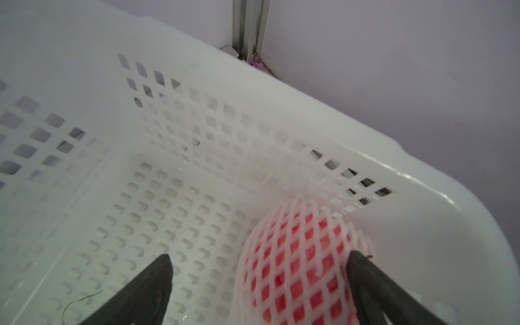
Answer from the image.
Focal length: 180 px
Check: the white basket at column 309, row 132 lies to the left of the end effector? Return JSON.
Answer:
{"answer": false}
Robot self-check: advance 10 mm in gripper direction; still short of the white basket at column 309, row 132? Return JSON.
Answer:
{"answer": true}
